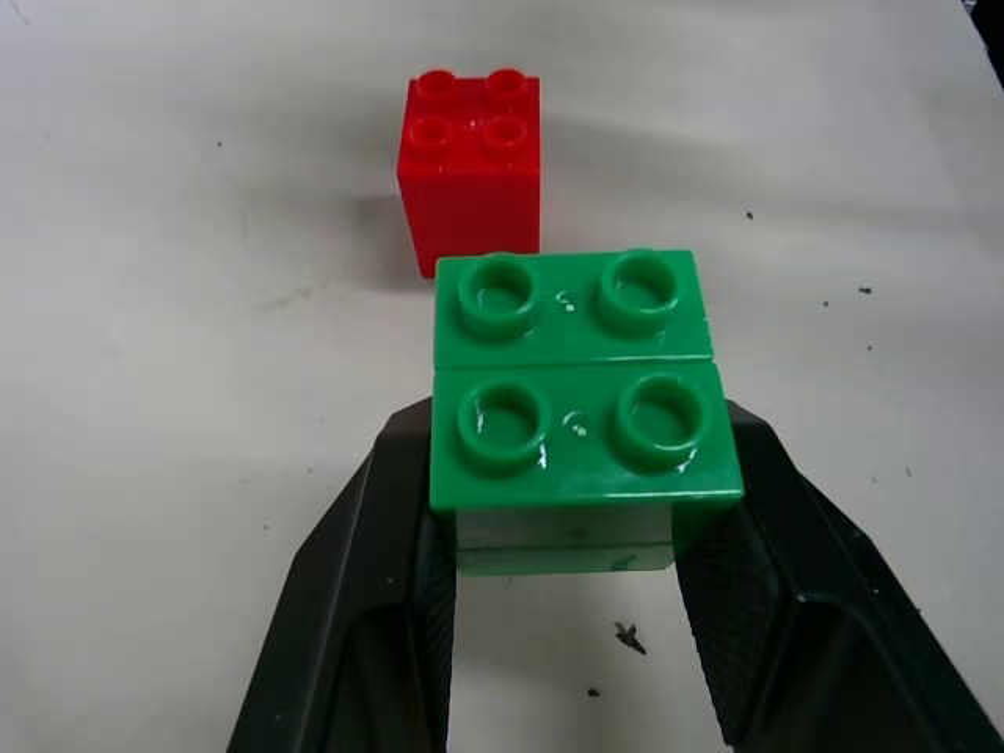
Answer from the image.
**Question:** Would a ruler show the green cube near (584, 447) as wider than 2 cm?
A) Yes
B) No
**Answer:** A)

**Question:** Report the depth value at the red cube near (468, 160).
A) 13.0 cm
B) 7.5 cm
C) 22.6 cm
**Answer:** A)

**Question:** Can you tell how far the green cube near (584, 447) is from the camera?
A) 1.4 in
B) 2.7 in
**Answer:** B)

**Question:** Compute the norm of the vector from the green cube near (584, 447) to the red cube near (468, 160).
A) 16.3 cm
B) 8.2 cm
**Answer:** B)

